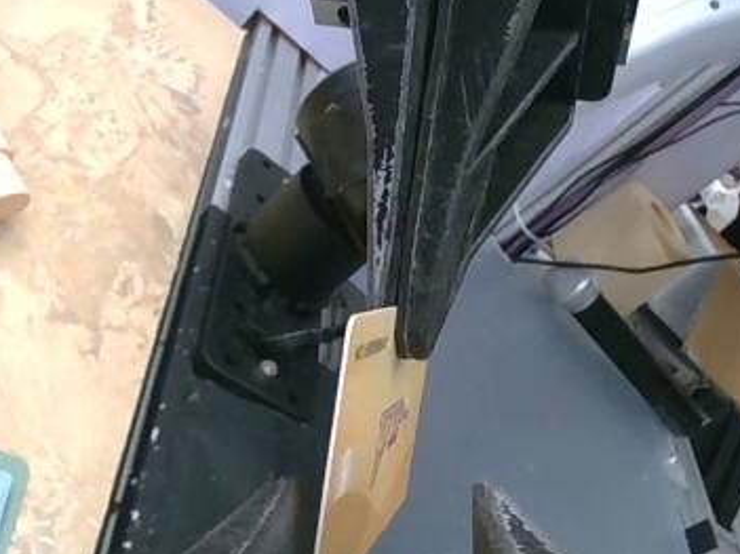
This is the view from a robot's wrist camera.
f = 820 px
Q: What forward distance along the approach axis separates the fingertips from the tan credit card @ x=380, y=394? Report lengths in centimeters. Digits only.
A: 2.1
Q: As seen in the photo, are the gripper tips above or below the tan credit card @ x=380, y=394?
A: below
